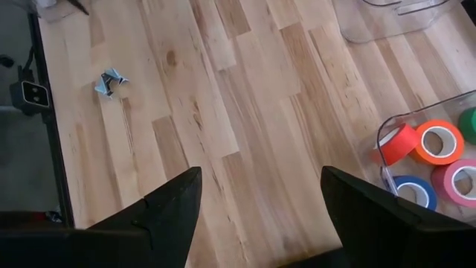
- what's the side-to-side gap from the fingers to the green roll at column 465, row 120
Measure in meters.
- Right: 0.303 m.
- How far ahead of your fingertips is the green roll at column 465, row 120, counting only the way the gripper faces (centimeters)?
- Roughly 22.7 cm.
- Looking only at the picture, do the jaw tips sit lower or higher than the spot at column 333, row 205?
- Higher.
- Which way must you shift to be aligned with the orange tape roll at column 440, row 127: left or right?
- Right.
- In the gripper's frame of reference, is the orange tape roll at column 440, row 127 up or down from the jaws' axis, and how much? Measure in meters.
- Down: 0.051 m.
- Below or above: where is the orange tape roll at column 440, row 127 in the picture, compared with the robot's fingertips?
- Above.
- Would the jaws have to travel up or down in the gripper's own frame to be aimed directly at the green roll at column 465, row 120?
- Down.
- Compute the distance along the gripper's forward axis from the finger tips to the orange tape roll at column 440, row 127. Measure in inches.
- Roughly 8.4 in.
